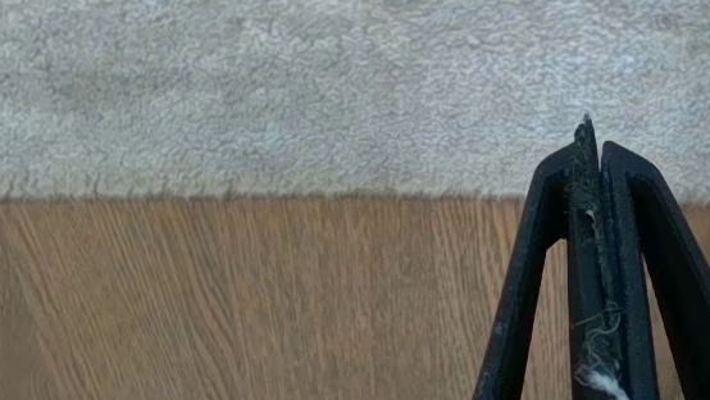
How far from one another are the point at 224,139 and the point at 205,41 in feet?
0.18

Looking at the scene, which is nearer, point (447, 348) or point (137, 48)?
point (137, 48)

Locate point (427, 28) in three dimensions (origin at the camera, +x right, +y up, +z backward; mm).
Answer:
(39, 89, -434)

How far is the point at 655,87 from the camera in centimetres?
40.8

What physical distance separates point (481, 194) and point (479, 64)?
0.07m

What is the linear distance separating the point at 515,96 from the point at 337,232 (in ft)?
0.46

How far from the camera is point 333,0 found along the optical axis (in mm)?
441

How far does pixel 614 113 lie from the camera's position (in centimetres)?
41.9

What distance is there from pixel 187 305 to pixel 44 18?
7.33 inches

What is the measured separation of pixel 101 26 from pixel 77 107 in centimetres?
5.1

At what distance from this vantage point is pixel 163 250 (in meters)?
0.54

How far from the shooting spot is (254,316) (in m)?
0.54

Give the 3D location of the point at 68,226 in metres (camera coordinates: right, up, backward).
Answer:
(-0.168, -0.017, -0.545)

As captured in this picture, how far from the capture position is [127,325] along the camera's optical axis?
56.6cm

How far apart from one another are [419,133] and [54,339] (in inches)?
11.39

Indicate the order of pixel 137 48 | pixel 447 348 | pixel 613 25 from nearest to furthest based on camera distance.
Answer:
pixel 613 25 < pixel 137 48 < pixel 447 348

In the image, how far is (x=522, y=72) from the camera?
1.406 feet

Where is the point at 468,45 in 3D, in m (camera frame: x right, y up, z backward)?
(0.060, 0.080, -0.432)

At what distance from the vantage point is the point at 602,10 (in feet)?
1.33

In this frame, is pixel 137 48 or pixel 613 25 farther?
pixel 137 48

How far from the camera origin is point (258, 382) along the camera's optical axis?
563 millimetres

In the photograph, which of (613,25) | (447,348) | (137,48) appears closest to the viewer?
(613,25)
